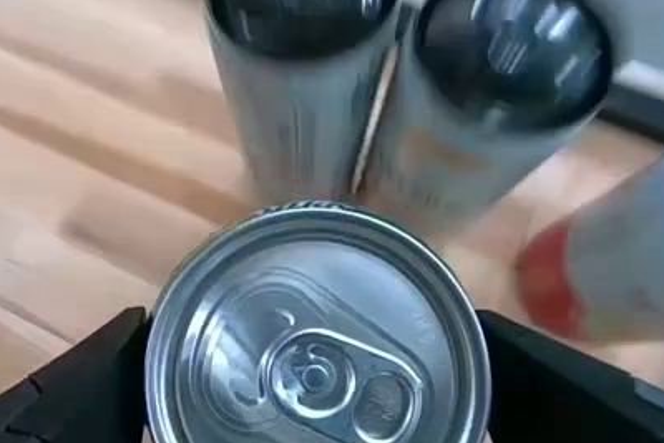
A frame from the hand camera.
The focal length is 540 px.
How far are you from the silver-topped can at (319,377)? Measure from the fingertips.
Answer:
About 0.02 m.
